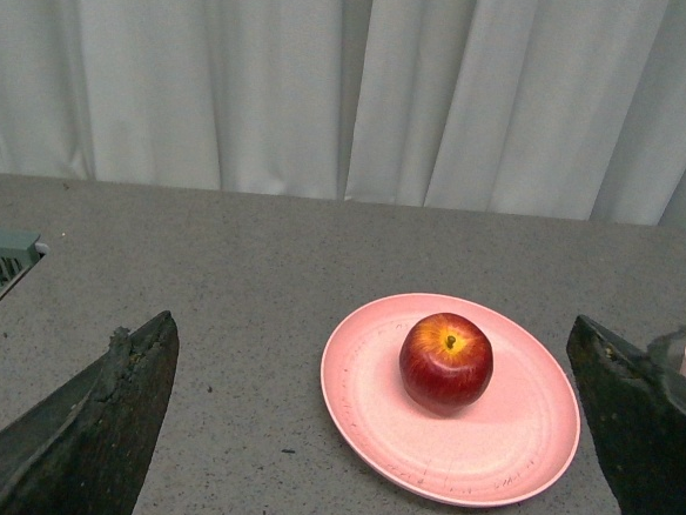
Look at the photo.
Hand placement for shoving the apple away from the gripper: right or left side of it, from the camera's view?
Answer:
left
If I flick the plate located at [495, 454] sideways toward whichever left-or-right border of the image is farthest, does it go left or right?
Answer:
left
If a rail moved the gripper sideways until it reached the apple, would it carry the gripper right or left in the camera image?
Answer:
right
